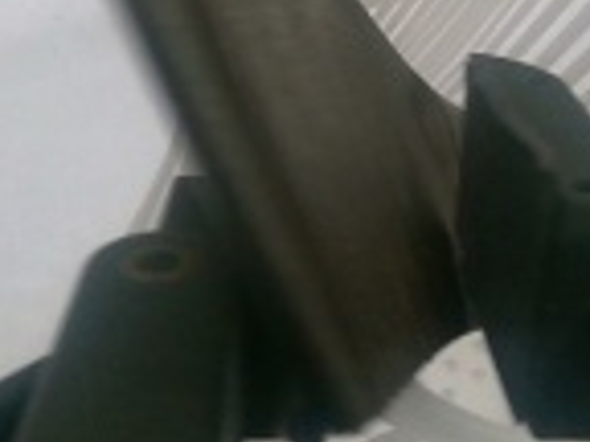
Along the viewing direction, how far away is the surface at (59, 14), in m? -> 0.236 metres
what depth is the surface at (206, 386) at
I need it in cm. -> 6.9 centimetres
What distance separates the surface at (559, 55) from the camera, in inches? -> 8.6 inches
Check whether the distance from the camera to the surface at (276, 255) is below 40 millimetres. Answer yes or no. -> no
